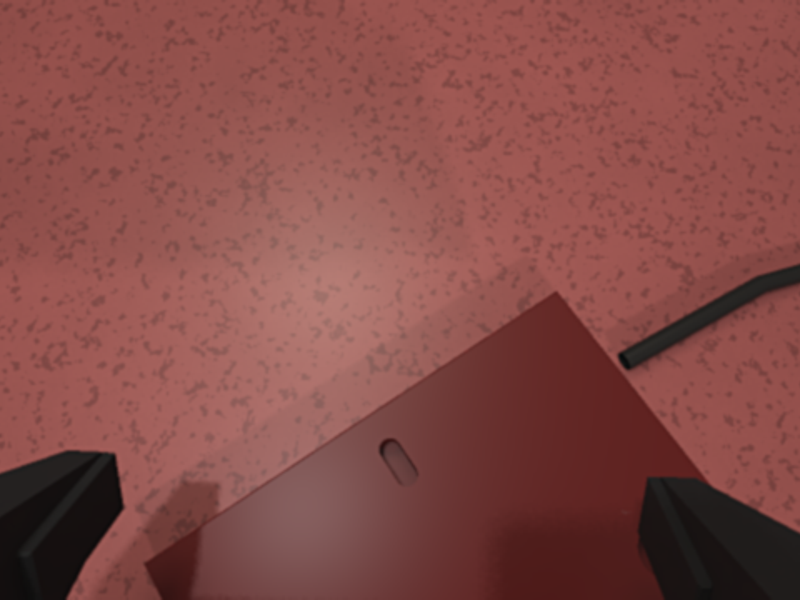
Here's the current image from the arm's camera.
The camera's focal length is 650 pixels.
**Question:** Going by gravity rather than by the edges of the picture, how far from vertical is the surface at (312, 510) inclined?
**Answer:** 90 deg.

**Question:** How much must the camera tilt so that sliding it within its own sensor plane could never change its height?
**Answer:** 20 deg.

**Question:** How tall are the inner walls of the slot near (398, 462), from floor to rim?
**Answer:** 0.006 metres.

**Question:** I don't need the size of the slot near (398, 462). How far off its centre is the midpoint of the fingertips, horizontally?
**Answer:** 0.011 metres.

